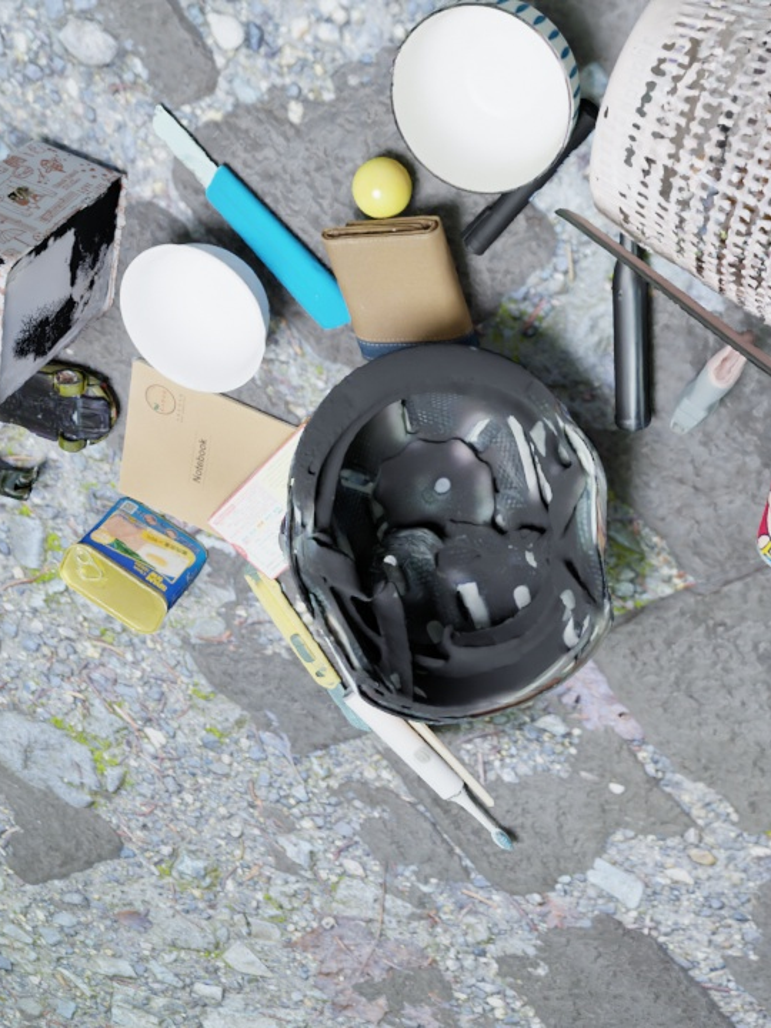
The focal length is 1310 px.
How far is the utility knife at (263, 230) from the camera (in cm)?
95.3
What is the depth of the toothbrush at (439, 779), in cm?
121.5
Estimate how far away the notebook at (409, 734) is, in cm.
109.0
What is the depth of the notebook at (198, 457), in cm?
110.7
